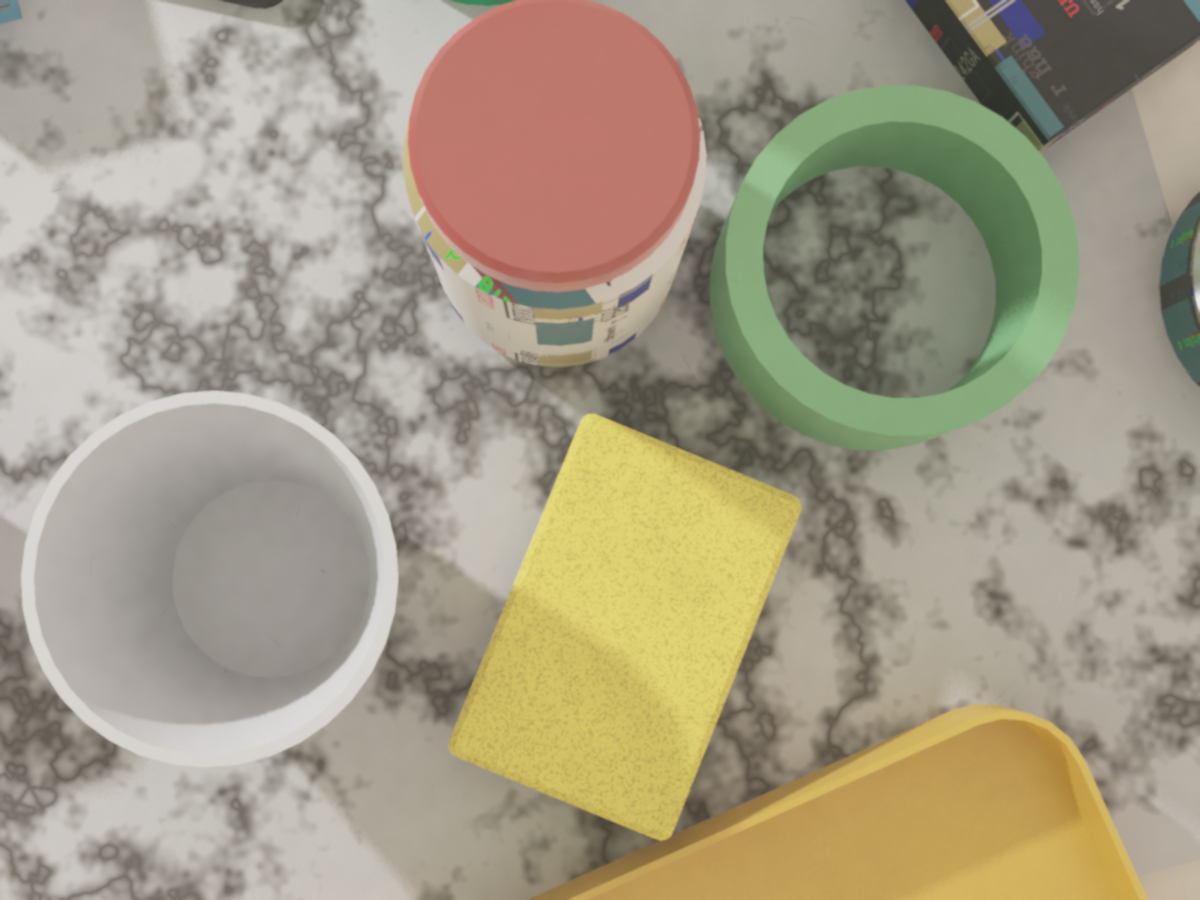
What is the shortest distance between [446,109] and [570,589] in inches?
5.62

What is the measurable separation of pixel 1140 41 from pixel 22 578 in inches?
13.34

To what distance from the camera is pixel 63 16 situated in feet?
1.611

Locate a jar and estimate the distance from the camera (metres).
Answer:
(554, 177), 0.361 metres

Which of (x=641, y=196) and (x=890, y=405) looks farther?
(x=890, y=405)

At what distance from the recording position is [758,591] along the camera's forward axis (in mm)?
446

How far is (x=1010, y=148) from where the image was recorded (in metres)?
0.445

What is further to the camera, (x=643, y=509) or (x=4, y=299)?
(x=4, y=299)

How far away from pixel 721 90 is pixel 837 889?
23.9 cm

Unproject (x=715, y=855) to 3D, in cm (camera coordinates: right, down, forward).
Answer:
(3.3, 11.7, 47.2)

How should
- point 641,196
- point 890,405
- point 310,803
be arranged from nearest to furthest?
point 641,196 < point 890,405 < point 310,803

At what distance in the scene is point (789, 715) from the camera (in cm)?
47.8

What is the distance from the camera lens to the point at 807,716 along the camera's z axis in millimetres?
479

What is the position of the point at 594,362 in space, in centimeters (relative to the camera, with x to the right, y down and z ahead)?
(-0.2, -2.6, 48.6)

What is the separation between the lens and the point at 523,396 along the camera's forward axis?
0.484 m

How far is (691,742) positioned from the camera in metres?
0.442

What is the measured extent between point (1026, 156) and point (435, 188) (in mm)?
176

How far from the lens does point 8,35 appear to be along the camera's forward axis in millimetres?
490
